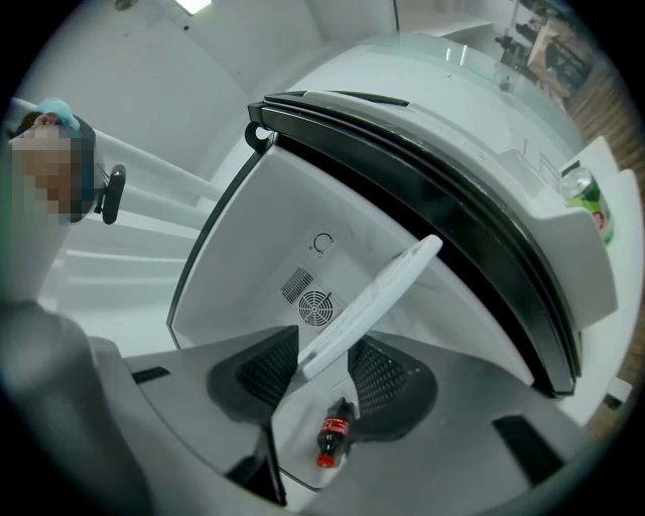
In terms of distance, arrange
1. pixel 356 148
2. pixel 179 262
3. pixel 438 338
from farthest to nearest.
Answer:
pixel 179 262 > pixel 438 338 > pixel 356 148

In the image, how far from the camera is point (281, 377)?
8.2 cm

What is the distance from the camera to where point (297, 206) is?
0.264m

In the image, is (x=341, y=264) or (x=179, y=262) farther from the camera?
(x=179, y=262)

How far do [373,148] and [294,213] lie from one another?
8.12 inches

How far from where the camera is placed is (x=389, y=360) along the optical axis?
0.199 ft

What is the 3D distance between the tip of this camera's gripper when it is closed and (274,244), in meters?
0.216

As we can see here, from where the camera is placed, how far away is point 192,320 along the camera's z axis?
0.771 ft

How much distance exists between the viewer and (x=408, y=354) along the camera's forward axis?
0.200 ft

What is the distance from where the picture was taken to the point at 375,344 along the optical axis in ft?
0.247

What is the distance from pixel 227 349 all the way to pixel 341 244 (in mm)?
289

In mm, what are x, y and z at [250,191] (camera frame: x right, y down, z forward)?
(-91, -80, 179)

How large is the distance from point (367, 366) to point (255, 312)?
38.5 centimetres

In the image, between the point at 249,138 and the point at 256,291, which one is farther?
the point at 256,291

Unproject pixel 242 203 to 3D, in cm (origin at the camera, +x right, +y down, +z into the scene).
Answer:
(-10.3, -6.6, 18.1)

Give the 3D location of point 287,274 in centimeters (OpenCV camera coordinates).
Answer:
(-8.1, 5.3, 36.5)

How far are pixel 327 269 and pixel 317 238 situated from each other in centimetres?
7.5

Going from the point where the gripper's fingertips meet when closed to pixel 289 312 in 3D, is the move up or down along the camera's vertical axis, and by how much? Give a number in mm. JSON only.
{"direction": "down", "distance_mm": 94}

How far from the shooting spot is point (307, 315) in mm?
333

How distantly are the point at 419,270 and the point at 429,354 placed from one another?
0.044 m

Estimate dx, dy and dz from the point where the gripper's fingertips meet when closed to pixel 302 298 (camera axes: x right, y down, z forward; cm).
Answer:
(-3.5, 5.4, 23.7)

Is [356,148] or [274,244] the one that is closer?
[356,148]

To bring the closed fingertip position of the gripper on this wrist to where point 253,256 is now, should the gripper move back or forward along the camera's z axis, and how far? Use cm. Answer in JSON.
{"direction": "forward", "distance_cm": 16.2}

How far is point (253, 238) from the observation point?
0.782ft

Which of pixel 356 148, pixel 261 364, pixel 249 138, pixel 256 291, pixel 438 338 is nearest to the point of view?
pixel 261 364

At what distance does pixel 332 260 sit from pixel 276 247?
0.122 m

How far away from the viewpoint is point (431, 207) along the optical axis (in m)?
0.081
